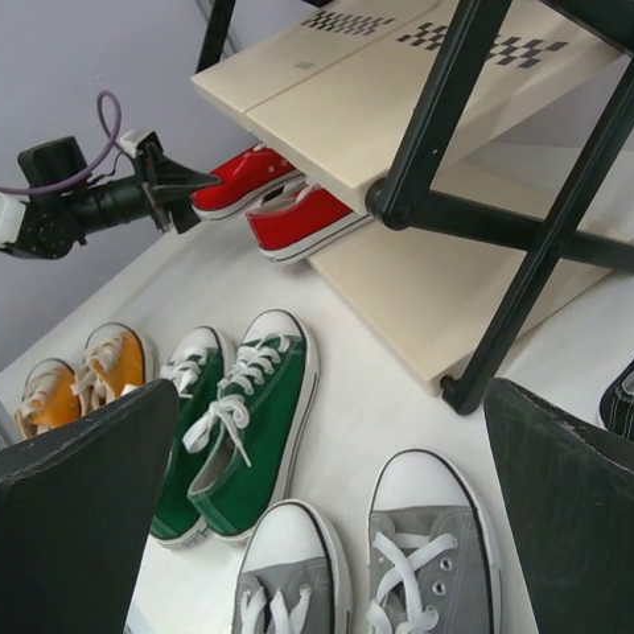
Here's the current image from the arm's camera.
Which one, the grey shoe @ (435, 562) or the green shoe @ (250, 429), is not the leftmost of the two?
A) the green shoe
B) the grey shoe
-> B) the grey shoe
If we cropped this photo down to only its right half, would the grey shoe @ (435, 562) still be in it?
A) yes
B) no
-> A) yes
